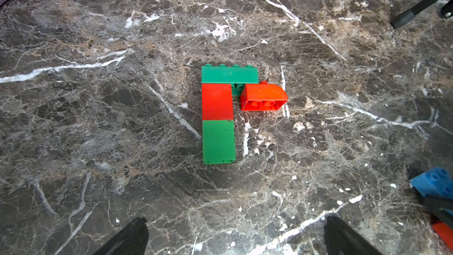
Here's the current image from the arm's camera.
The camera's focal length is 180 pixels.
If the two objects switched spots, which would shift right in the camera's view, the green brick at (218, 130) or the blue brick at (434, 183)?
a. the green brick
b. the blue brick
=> a
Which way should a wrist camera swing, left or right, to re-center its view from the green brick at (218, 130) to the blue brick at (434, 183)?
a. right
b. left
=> a
